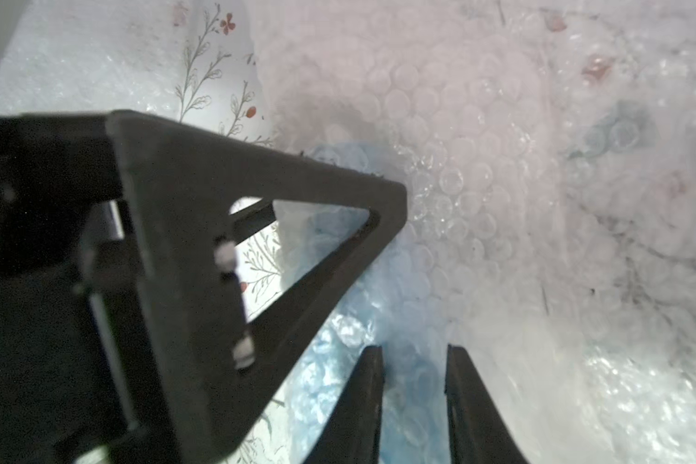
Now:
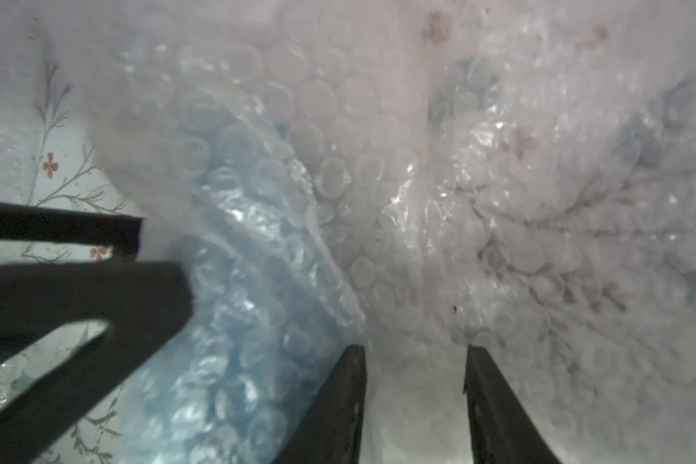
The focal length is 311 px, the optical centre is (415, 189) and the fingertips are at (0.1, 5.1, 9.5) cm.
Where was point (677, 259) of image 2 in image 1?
out of view
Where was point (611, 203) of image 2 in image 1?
out of view
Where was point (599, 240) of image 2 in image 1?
out of view
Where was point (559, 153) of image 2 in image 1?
out of view
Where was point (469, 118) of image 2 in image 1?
[616, 159]
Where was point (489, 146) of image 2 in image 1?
[635, 186]
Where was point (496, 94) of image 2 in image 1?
[647, 143]
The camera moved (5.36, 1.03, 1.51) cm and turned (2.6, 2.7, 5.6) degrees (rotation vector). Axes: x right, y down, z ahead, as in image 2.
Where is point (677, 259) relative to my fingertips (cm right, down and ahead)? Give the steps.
Match in image 1: out of view, so can't triangulate
Depth by eye ≈ 9.0 cm
Right of the camera = (x − centre x) × depth / focal length = (677 − 415) × 9.0 / 311 = 7.6 cm
Down from the camera = (y − centre y) × depth / focal length = (259 − 189) × 9.0 / 311 = 2.0 cm
From the fingertips = (right, down, depth) − fingertips = (7.6, 2.0, 9.0) − (0.1, 5.1, 9.5) = (7.5, -3.1, -0.5) cm
Between the fingers? no
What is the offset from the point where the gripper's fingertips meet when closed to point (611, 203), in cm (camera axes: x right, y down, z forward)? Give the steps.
Match in image 1: out of view, so can't triangulate
Depth by eye ≈ 9.5 cm
Right of the camera = (x − centre x) × depth / focal length = (611 − 415) × 9.5 / 311 = 6.0 cm
Down from the camera = (y − centre y) × depth / focal length = (203 − 189) × 9.5 / 311 = 0.4 cm
From the fingertips = (right, down, depth) − fingertips = (6.0, 0.4, 9.5) − (0.1, 5.1, 9.5) = (5.9, -4.7, 0.0) cm
Between the fingers? no
